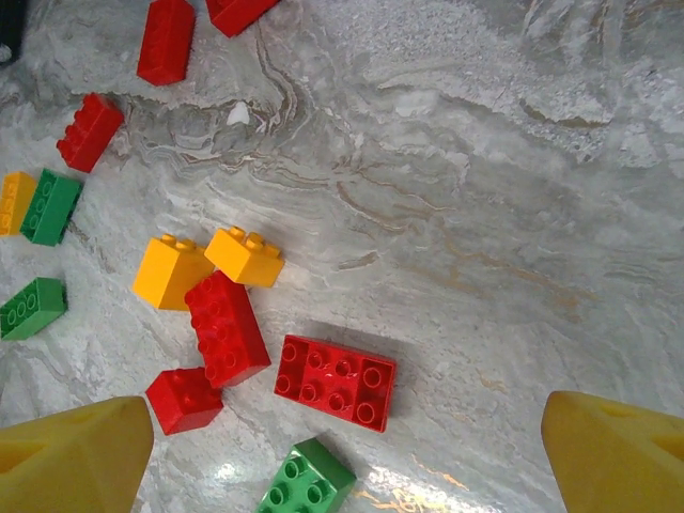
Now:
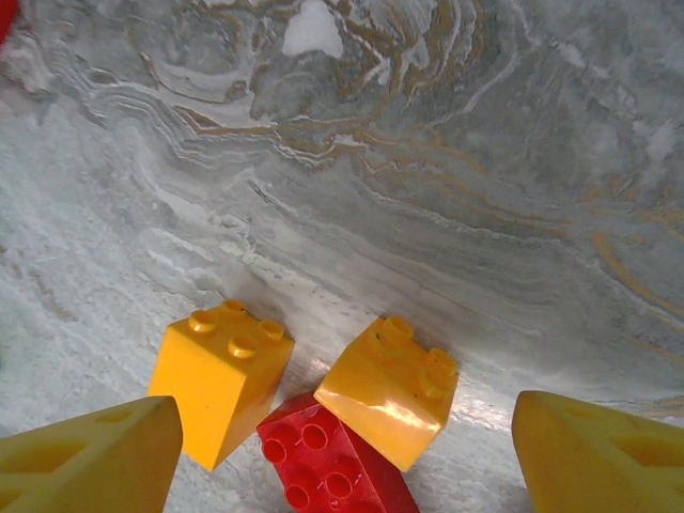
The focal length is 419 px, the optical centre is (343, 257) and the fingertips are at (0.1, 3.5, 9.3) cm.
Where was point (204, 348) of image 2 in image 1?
[164, 243]
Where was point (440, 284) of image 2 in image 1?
[279, 217]
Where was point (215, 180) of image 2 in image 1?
[192, 184]
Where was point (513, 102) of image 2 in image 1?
[308, 132]
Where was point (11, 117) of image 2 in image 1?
[108, 169]
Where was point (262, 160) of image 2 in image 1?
[213, 172]
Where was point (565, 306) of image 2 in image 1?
[327, 217]
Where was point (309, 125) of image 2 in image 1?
[233, 153]
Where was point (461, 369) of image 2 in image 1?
[286, 258]
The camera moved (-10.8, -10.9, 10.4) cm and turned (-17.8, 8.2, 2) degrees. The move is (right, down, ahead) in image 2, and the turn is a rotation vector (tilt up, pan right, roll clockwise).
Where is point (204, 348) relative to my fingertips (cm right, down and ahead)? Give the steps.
In image 1: (164, 243)
Lens distortion: small
Without the rotation = (164, 243) rotated by (17.8, -8.2, -2) degrees = (70, 108)
Shift in y = 108 − 348 = -240 px
Pixels from centre = 108 − 257 = -149 px
Depth = (focal length × move down − pixels from centre × move ahead) / shift = (419 × (-10.9) − (-149) × 10.4) / (-240) = (-4567.1 − (-1549.6)) / (-240) = -3017.5 / (-240) = 12.6 cm
Right of the camera = (x − centre x) × depth / focal length = (204 − 343) × 12.6 / 419 = -4.2 cm
Down from the camera = (y − centre y) × depth / focal length = (348 − 257) × 12.6 / 419 = 2.7 cm
Offset = (right, down, depth) − fingertips = (-4.2, 2.7, 12.6) − (0.1, 3.5, 9.3) = (-4.3, -0.8, 3.3) cm
Would the fingertips close on that exact spot? no
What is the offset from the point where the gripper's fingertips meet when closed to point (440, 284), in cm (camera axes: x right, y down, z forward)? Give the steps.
In image 1: (279, 217)
Lens distortion: small
Without the rotation = (279, 217) rotated by (17.8, -8.2, -2) degrees = (203, 76)
Shift in x = 203 − 440 = -237 px
Pixels from centre = 203 − 343 = -140 px
Depth = (focal length × move right − pixels from centre × move ahead) / shift = (419 × (-10.8) − (-140) × 10.4) / (-237) = (-4525.2 − (-1456)) / (-237) = -3069.2 / (-237) = 13.0 cm
Right of the camera = (x − centre x) × depth / focal length = (440 − 343) × 13.0 / 419 = 3.0 cm
Down from the camera = (y − centre y) × depth / focal length = (284 − 257) × 13.0 / 419 = 0.8 cm
Offset = (right, down, depth) − fingertips = (3.0, 0.8, 13.0) − (0.1, 3.5, 9.3) = (2.9, -2.7, 3.7) cm
Would the fingertips close on that exact spot? no
